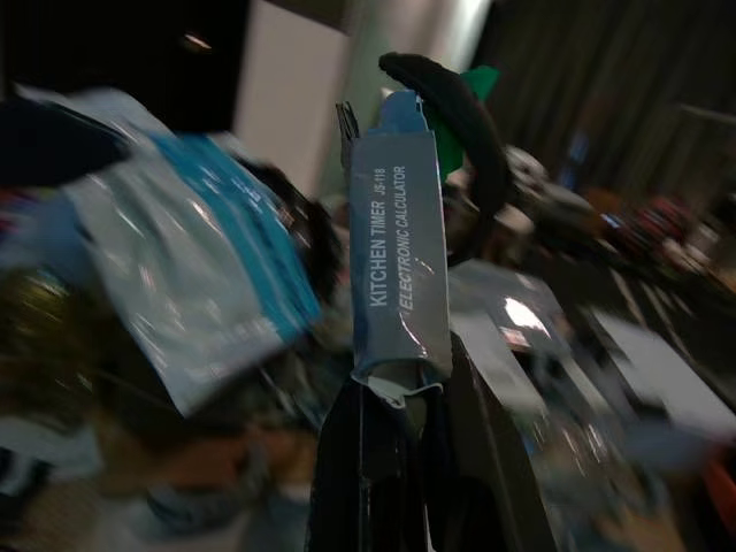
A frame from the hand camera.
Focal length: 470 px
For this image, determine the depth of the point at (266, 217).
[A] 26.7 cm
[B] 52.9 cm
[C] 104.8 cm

[A]

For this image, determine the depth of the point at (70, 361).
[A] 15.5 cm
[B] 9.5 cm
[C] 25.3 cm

[C]

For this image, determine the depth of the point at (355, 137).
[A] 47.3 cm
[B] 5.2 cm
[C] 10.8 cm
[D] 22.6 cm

[C]

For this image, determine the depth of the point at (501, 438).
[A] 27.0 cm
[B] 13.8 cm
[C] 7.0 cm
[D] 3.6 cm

[C]

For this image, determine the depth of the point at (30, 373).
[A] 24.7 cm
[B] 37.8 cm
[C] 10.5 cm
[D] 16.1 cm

[A]

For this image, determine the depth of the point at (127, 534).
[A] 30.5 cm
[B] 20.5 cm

[B]

